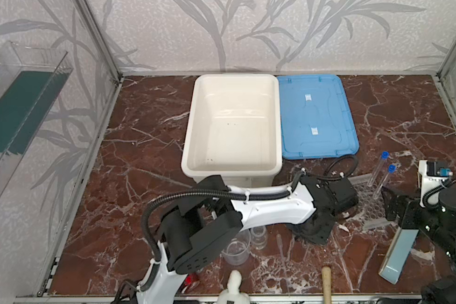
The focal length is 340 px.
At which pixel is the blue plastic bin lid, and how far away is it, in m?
(325, 128), 1.080 m
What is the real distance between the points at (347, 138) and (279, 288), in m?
0.470
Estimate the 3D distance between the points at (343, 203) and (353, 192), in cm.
3.4
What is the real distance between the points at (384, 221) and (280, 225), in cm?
26.5
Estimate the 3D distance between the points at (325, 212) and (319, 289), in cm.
27.9
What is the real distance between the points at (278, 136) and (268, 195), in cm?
30.9
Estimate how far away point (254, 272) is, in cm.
81.9
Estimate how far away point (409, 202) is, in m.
0.667
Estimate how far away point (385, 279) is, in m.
0.798
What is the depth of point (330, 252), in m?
0.847
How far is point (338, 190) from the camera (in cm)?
70.8
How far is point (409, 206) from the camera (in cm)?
66.8
